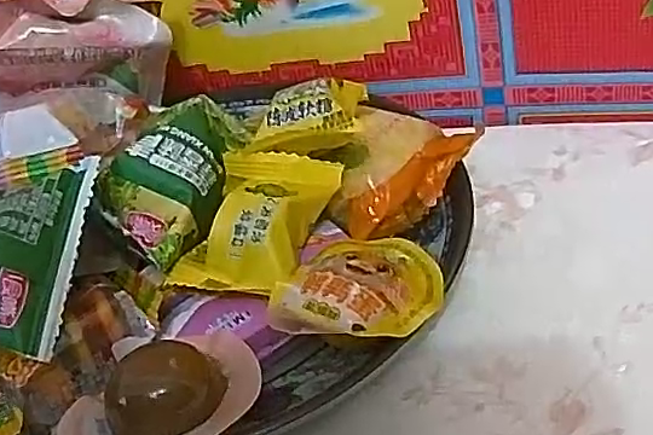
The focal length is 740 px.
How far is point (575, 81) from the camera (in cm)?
24.7
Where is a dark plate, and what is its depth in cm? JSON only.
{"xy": [295, 375], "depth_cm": 18.3}
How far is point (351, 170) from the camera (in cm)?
19.9
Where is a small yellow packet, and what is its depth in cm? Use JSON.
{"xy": [308, 119], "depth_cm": 19.6}
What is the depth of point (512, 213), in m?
0.217
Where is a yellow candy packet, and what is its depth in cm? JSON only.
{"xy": [275, 195], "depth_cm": 18.5}
